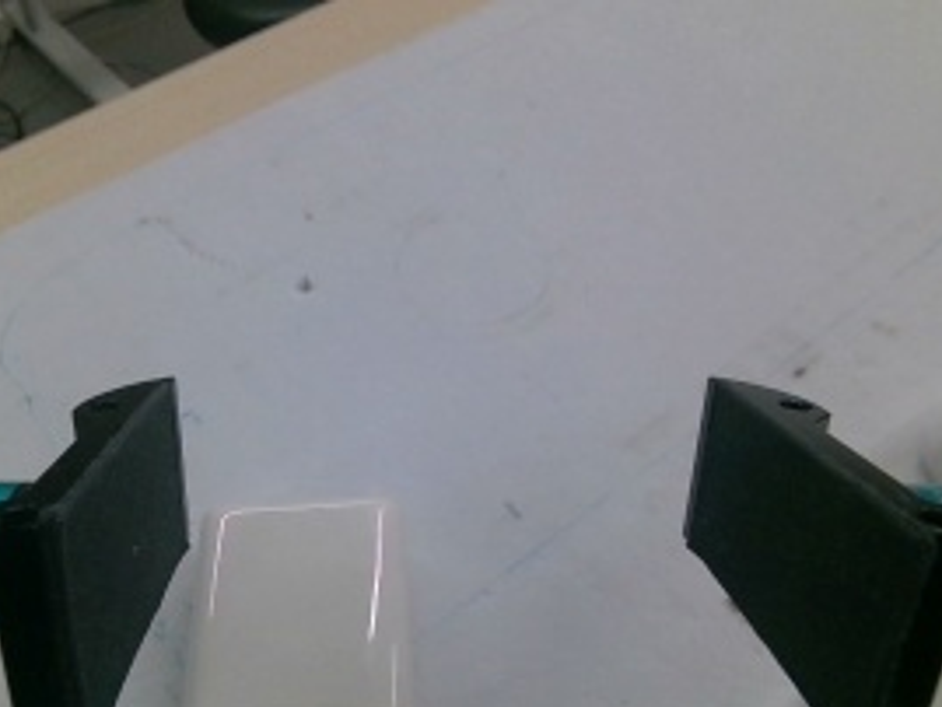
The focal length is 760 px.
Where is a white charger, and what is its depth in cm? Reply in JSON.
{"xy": [295, 673], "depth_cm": 15.6}
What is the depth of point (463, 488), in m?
0.20
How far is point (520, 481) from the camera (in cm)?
20.5
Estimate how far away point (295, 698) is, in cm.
15.3
